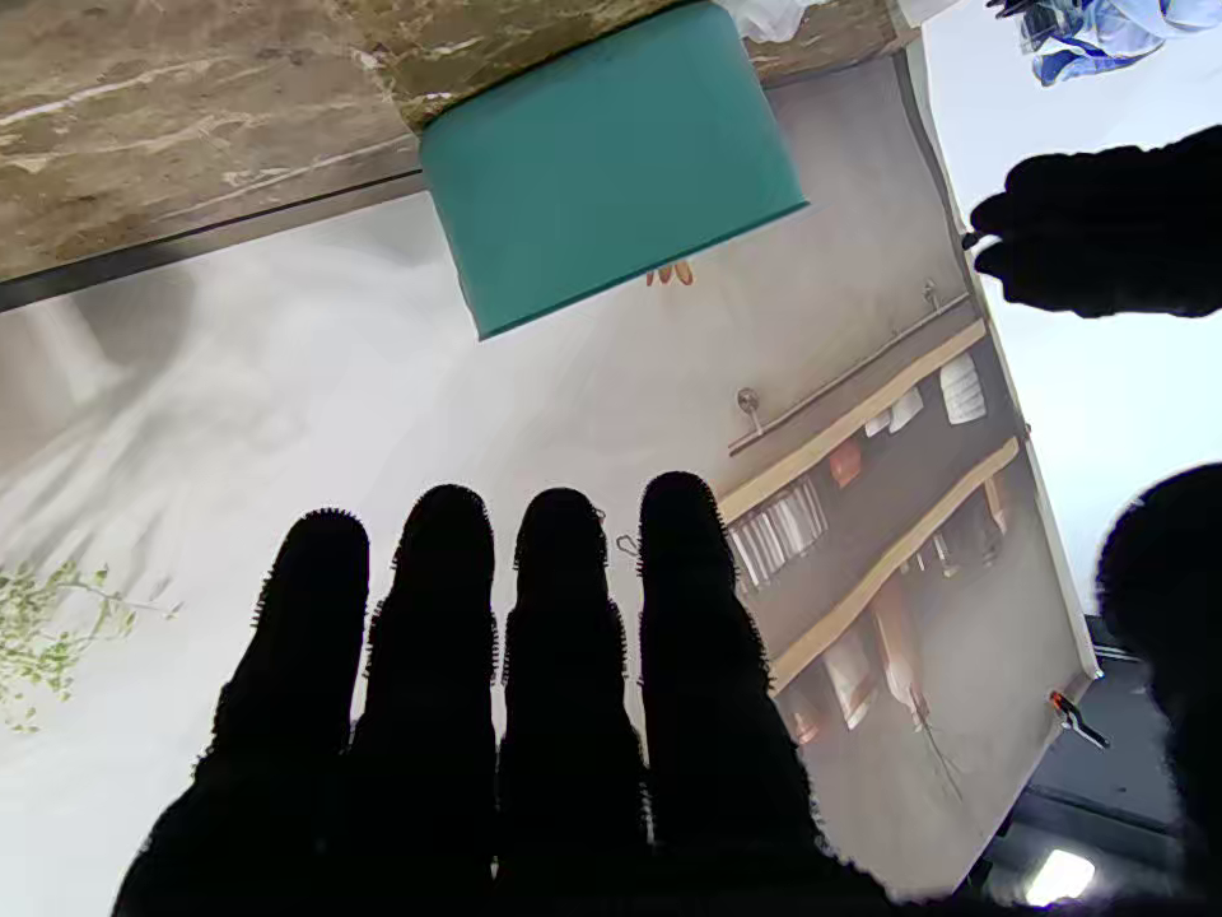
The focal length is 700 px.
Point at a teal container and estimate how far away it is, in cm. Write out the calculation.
Pixel: (610, 163)
Endpoints: (557, 59), (645, 270)
Apparent size = √((645 − 557)² + (270 − 59)²) = 229 px
True size ≈ 14.2 cm
Depth = focal length × true size ÷ apparent size = 700 × 14.2 ÷ 229 = 43.4 cm
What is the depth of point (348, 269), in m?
0.626
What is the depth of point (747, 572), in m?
0.807
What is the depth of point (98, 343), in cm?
51.9
